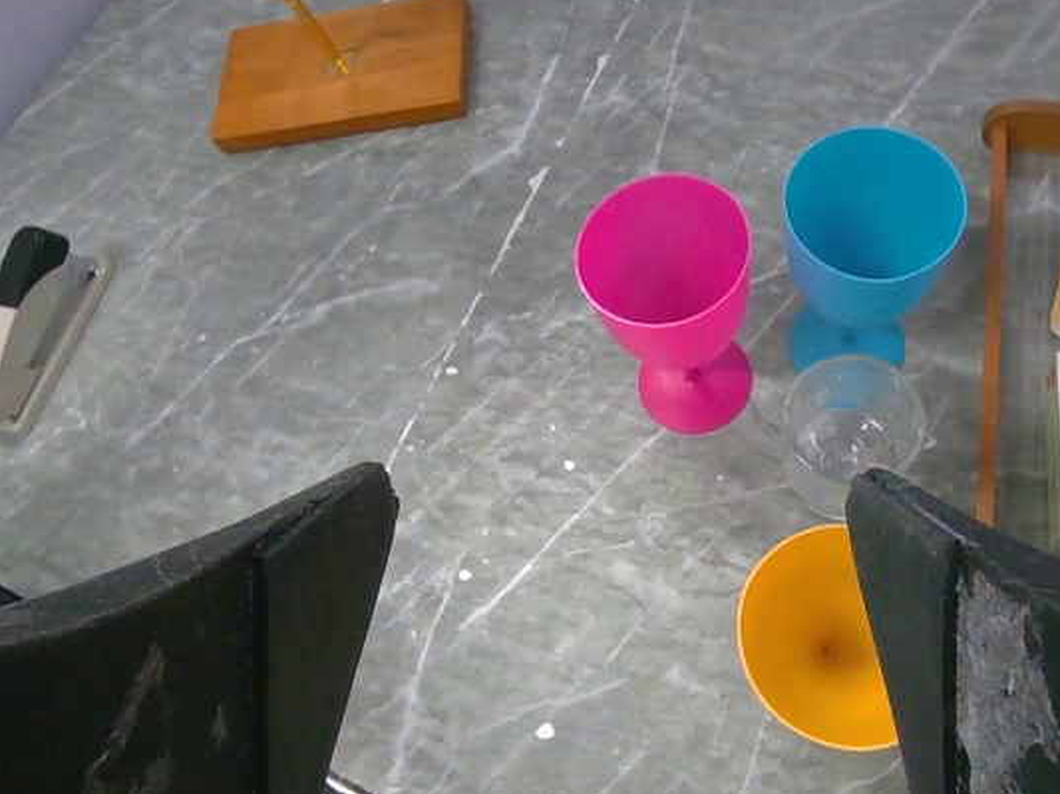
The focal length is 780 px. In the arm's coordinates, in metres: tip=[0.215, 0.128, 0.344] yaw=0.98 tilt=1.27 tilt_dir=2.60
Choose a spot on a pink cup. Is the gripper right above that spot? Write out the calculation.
Pink cup: pixel (667, 243)
Spot straight below the gripper: (731, 627)
Offset right in the image ≈ -0.021 m
Offset up in the image ≈ 0.184 m
Image right, in the arm's axes = (cos(yaw), sin(yaw)) = (cos(0.98), sin(0.98)) = (0.557, 0.830)
Image up, in the arm's axes = (-sin(yaw), cos(yaw)) = (-0.830, 0.557)
Move = offset right × image right + offset up × image up = -0.021 × (0.557, 0.830) + 0.184 × (-0.830, 0.557) = (-0.164, 0.085) m
New position = tip + move = (0.215, 0.128) + (-0.164, 0.085) = (0.051, 0.213) m
Distance to move = √((-0.164)² + 0.085²) = 0.185 m
Lined up (within 0.02 m)? 0.185 ≥ 0.02, so no
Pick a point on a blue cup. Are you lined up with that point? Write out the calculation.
Blue cup: pixel (876, 198)
Spot straight below the gripper: (731, 627)
Offset right in the image ≈ 0.089 m
Offset up in the image ≈ 0.204 m
Image right, in the arm's axes = (cos(yaw), sin(yaw)) = (cos(0.98), sin(0.98)) = (0.557, 0.830)
Image up, in the arm's axes = (-sin(yaw), cos(yaw)) = (-0.830, 0.557)
Move = offset right × image right + offset up × image up = 0.089 × (0.557, 0.830) + 0.204 × (-0.830, 0.557) = (-0.120, 0.187) m
New position = tip + move = (0.215, 0.128) + (-0.120, 0.187) = (0.095, 0.315) m
Distance to move = √((-0.120)² + 0.187²) = 0.222 m
Lined up (within 0.02 m)? 0.222 ≥ 0.02, so no
